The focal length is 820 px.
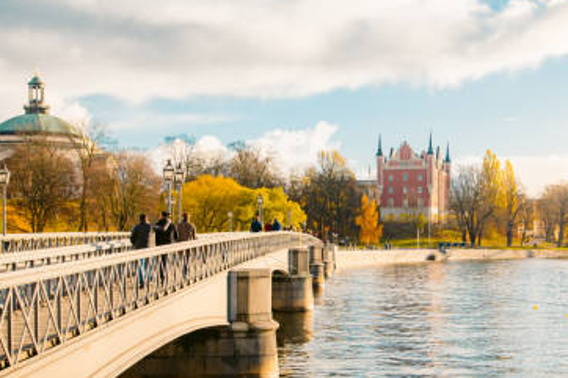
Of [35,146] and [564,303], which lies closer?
[564,303]

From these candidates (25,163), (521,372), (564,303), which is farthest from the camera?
(25,163)

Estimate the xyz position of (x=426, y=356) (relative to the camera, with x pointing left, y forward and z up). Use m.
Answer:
(-5.31, 30.22, -6.29)

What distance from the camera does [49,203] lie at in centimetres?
5787

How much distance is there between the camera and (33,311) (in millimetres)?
9931

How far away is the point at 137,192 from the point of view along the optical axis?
65087 millimetres

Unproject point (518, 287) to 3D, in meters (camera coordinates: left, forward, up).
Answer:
(-18.35, 62.81, -7.73)

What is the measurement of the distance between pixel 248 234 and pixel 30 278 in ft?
72.3

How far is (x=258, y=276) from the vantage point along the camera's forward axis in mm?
24372

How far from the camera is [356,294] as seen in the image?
2314 inches

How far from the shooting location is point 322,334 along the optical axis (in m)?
36.9

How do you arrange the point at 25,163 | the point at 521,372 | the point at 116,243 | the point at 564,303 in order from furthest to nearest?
the point at 25,163 → the point at 564,303 → the point at 521,372 → the point at 116,243

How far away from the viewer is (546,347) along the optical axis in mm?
32601

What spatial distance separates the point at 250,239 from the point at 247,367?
9156mm

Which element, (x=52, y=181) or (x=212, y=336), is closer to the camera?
(x=212, y=336)

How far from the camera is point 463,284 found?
6679 cm

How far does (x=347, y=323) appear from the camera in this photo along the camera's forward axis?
4101 cm

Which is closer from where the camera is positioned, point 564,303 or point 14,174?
point 564,303

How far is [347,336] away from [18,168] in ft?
108

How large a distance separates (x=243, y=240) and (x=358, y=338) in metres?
7.97

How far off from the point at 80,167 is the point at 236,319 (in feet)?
139

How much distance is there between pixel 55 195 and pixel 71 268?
49.5 meters

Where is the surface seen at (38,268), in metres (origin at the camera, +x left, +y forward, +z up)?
(2.91, 10.00, -0.96)
